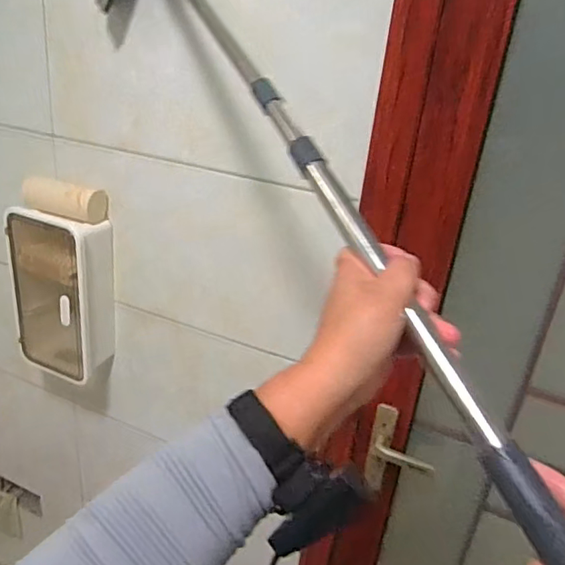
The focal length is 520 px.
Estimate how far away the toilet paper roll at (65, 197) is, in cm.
94.5
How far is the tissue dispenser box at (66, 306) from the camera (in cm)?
101.0
